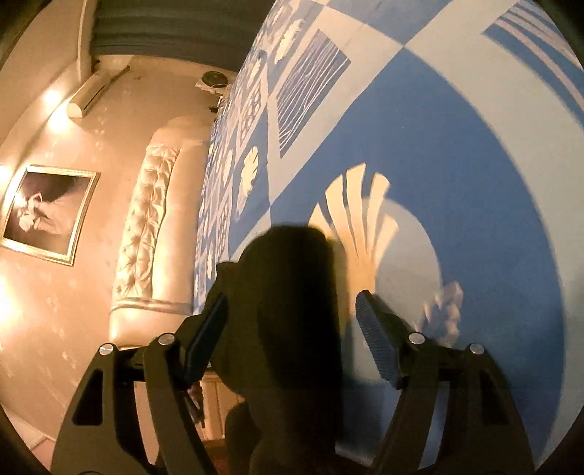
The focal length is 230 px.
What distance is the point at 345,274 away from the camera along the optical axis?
15.2 centimetres

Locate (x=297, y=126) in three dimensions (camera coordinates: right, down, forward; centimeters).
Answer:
(0.6, -13.3, 25.3)

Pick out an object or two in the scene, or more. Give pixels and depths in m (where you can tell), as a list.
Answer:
- tufted cream headboard (149, 219): 1.290 m
- bedspread (456, 145): 0.084 m
- black pants (292, 292)

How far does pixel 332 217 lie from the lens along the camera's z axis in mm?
173

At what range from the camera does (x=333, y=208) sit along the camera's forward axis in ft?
0.570

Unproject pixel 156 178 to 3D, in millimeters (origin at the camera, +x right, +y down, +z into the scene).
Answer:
(-1015, -428, 1420)

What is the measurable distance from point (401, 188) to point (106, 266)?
1.858m

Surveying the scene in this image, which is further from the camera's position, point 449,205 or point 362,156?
point 362,156

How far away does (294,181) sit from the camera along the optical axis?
0.791ft

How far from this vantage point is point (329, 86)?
0.640 feet

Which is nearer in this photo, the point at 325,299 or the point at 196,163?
the point at 325,299

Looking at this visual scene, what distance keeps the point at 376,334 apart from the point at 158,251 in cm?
141.1

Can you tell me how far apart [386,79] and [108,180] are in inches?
85.64

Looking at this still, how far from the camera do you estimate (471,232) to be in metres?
0.077

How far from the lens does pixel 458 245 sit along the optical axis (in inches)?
3.26

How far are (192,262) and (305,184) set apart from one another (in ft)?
4.025

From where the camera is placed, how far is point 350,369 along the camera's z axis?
129mm

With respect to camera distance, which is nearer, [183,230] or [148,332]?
[148,332]
